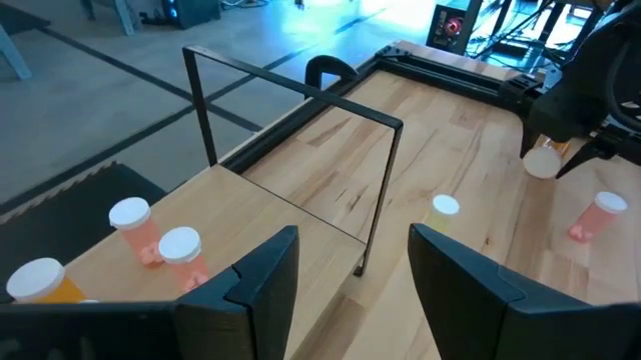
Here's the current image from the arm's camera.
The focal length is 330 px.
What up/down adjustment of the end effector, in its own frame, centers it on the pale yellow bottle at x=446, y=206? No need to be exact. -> In the end effector's frame, the vertical correction needed to align with the pale yellow bottle at x=446, y=206 is 7 cm down.
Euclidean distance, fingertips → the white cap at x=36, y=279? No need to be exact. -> The fingertips are 21 cm from the white cap at x=36, y=279.
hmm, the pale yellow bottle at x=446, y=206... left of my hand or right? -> For the pale yellow bottle at x=446, y=206, it's right.
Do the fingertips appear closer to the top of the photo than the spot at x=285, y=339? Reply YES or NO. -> YES.
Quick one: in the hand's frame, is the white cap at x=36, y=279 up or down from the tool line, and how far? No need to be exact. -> The up/down offset of the white cap at x=36, y=279 from the tool axis, in the tool frame, is 7 cm down.
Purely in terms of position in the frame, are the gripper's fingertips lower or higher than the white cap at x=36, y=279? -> The gripper's fingertips are higher in the frame.
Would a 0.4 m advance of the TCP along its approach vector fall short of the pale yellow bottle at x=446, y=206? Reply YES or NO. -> NO
